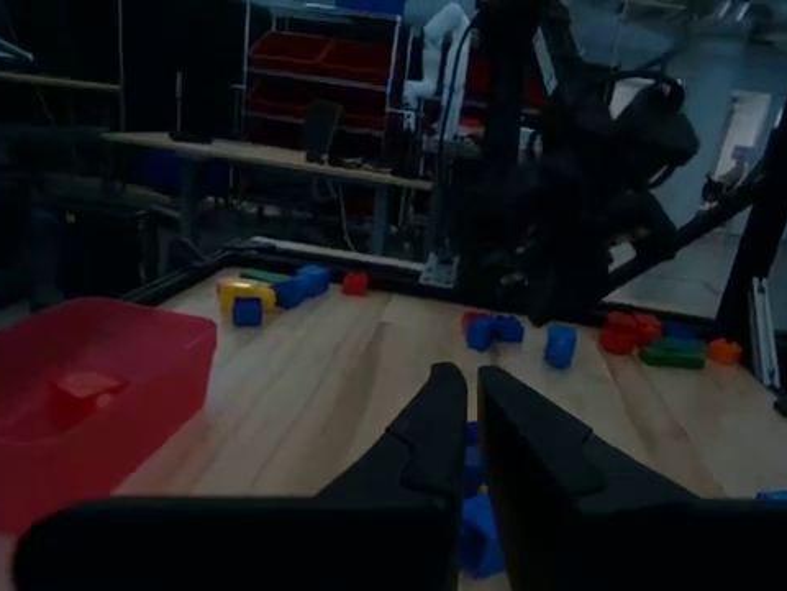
- Can you tell me if the blue block at [481, 557] is right or left of the red bin at [4, 460] in this shot?
= right
- To get to the blue block at [481, 557], does the red bin at [4, 460] need to travel up or down in the frame?
= down
- Advancing 7 centimetres: do the gripper fingertips stop short of the blue block at [481, 557]?
= Yes.
